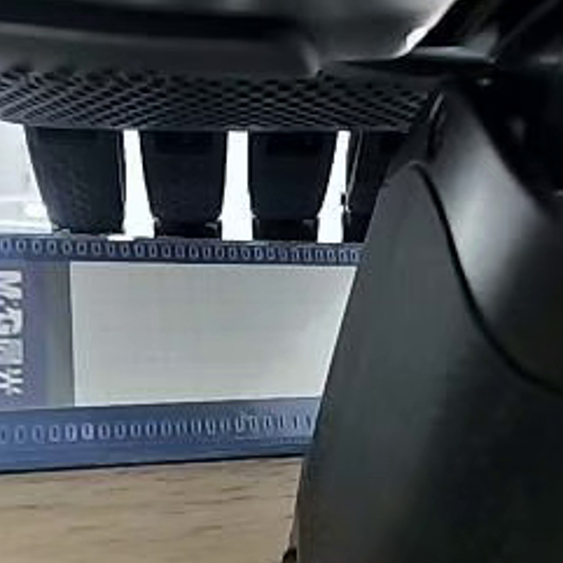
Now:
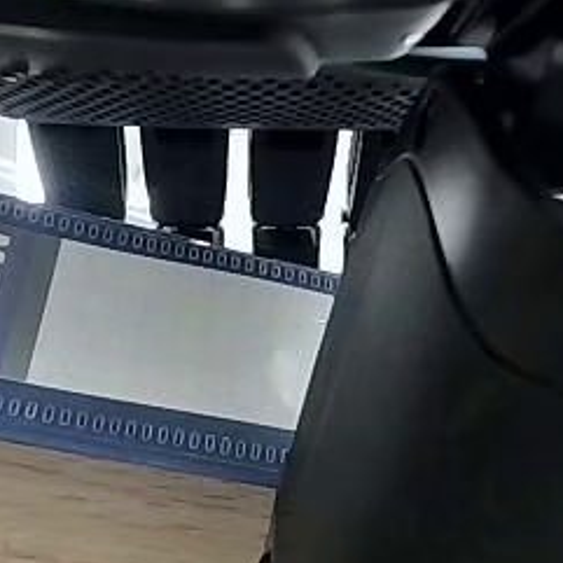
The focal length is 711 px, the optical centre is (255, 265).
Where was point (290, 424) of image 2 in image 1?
[319, 386]
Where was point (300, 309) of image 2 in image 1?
[302, 282]
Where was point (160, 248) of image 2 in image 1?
[163, 255]
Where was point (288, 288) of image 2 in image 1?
[286, 265]
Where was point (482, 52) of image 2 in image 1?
on the gripper
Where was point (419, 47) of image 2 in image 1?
on the gripper
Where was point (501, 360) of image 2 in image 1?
on the gripper
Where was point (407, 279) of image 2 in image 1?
on the gripper
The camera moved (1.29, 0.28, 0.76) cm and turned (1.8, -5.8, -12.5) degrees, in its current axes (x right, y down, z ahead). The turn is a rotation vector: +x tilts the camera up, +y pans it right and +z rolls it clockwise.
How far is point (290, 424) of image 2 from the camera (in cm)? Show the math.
In image 1: (319, 386)
Lens distortion: small
Without the rotation = (319, 386) rotated by (-1.8, 5.8, 12.5) degrees = (362, 430)
Disparity in x = 362 − 290 = 72 px
Pixels from centre = 362 − 255 = 107 px
Depth = (focal length × move right − pixels from centre × move ahead) / disparity = (711 × 1.29 − 107 × 0.76) / 72 = (917.19 − 81.32) / 72 = 835.87 / 72 = 11.6 cm
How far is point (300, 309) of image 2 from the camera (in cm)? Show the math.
In image 1: (302, 282)
Lens distortion: small
Without the rotation = (302, 282) rotated by (-1.8, 5.8, 12.5) degrees = (367, 322)
Disparity in x = 367 − 300 = 67 px
Pixels from centre = 367 − 255 = 112 px
Depth = (focal length × move right − pixels from centre × move ahead) / disparity = (711 × 1.29 − 112 × 0.76) / 67 = (917.19 − 85.12) / 67 = 832.07 / 67 = 12.4 cm
